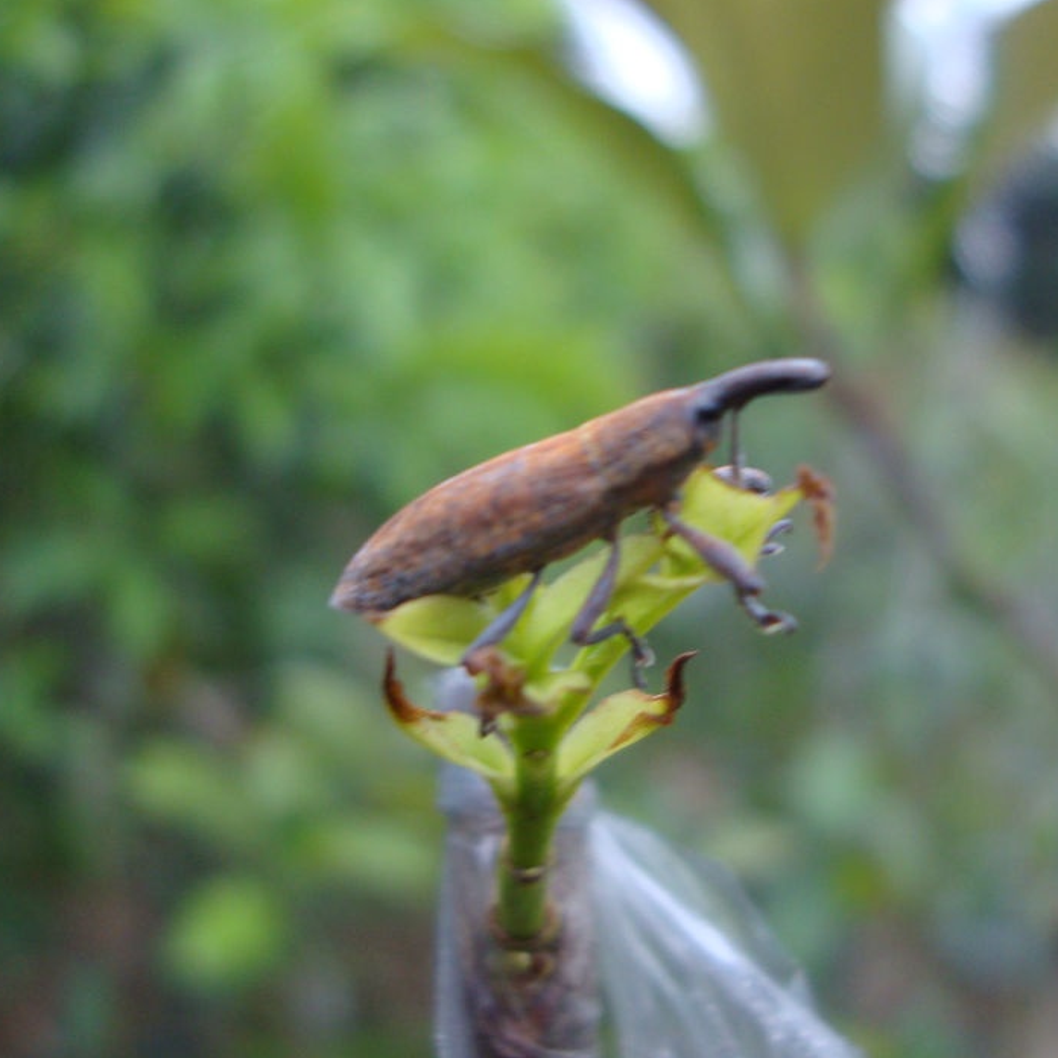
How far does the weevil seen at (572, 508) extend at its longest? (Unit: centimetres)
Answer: 1.9cm.
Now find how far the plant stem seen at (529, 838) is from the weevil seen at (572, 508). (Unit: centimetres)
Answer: 1.2cm.
